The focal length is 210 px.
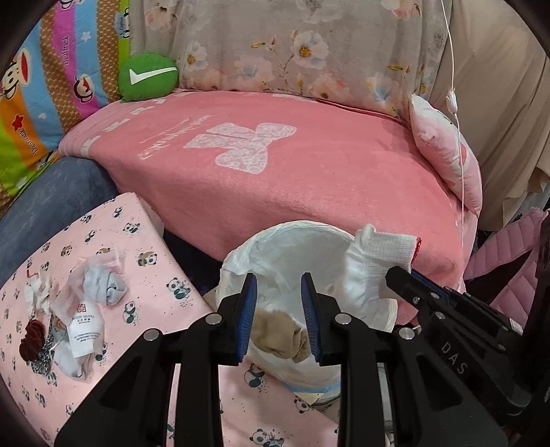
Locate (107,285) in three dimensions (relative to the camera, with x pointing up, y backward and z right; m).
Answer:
(-0.080, -0.202, -0.229)

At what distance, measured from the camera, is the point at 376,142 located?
553mm

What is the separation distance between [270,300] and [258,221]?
19.2cm

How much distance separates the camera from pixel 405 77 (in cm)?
56.9

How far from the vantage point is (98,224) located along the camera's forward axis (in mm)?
310

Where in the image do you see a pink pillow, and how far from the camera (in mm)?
(443, 151), 433 mm

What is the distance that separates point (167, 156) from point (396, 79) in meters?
0.865

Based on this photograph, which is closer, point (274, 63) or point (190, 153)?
point (190, 153)

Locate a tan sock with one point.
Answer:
[282, 338]

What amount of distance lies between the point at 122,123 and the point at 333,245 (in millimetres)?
813

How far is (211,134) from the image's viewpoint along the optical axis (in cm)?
48.4

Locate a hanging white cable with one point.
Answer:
(452, 102)

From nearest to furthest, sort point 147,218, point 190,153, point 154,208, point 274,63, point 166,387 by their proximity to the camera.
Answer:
point 166,387 < point 147,218 < point 190,153 < point 154,208 < point 274,63

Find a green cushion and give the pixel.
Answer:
[148, 75]

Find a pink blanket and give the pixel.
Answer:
(309, 171)

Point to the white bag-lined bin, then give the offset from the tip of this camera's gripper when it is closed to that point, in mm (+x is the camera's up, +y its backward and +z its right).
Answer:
(295, 240), offset (8, -234, 27)

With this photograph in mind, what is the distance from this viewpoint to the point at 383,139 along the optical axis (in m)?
0.577

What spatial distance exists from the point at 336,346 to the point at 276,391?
7.26 inches

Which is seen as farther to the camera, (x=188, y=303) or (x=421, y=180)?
(x=421, y=180)

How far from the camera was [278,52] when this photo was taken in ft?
2.180

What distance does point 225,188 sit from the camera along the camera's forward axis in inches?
14.77

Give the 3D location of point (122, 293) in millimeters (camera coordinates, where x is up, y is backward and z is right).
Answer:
(-93, -221, -216)

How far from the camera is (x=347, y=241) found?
337 mm
